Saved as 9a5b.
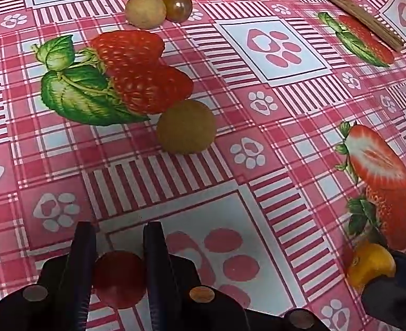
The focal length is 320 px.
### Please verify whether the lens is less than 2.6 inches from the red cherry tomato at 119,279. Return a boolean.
False

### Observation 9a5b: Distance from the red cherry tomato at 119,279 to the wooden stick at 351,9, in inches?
13.7 inches.

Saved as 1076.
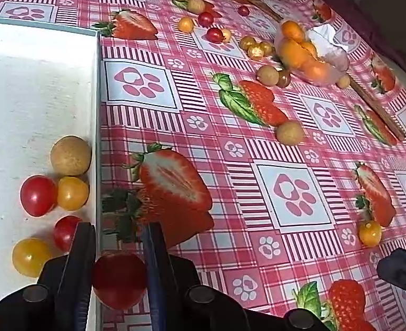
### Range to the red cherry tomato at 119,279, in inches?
4.2 inches.

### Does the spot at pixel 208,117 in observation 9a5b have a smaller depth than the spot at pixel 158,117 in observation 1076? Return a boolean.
True

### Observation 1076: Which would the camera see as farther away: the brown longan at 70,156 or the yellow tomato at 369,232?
The yellow tomato.

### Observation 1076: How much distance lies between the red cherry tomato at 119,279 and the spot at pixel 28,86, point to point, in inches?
7.9 inches.

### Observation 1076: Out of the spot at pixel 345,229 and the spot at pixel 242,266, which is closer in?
The spot at pixel 242,266.

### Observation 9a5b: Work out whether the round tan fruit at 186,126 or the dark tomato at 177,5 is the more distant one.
The dark tomato.

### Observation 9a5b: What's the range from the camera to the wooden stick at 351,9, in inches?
12.0 inches.

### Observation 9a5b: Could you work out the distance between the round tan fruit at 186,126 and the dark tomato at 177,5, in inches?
4.2 inches.

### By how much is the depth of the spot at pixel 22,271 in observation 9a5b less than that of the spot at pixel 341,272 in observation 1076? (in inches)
5.5 inches.

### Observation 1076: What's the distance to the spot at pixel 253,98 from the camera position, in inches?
14.1 inches.

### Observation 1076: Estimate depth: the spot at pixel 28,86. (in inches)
9.2 inches.

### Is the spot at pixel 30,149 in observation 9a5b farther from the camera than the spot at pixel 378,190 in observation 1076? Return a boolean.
False

